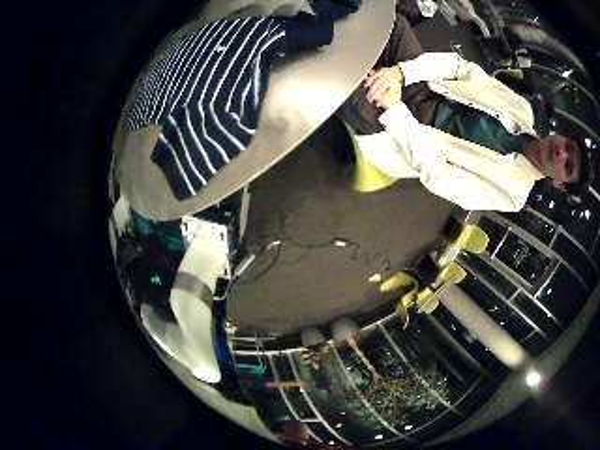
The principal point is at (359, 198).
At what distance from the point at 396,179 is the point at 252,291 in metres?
1.830

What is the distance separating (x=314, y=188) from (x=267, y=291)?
132.9 centimetres

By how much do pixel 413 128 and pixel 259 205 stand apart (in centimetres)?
104.0

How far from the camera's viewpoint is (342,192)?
1.142m

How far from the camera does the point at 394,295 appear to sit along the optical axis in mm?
2778

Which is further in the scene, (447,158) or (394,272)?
(394,272)

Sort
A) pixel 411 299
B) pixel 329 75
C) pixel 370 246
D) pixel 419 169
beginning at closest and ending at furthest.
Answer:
pixel 329 75
pixel 419 169
pixel 370 246
pixel 411 299

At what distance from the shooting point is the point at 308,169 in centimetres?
94.8

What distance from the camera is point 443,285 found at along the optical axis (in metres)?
1.696

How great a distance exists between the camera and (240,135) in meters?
0.151

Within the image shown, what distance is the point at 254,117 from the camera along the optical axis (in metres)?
0.147

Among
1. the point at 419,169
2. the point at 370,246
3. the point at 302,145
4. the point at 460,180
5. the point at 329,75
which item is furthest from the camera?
the point at 370,246

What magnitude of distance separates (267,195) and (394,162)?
871mm

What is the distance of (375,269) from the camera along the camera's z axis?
1875 mm

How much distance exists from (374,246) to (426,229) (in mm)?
997

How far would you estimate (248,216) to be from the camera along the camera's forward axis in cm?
85.9

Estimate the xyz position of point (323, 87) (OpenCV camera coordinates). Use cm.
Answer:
(-5.9, -17.8, 18.5)

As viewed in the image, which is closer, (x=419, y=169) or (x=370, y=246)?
(x=419, y=169)

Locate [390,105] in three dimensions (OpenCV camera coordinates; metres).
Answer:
(0.090, -0.269, 0.360)

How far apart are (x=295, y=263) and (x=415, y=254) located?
1.933 metres

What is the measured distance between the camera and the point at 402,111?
1.186 feet

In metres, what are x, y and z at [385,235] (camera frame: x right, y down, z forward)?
(0.301, 0.445, 1.638)

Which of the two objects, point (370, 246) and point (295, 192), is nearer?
point (295, 192)
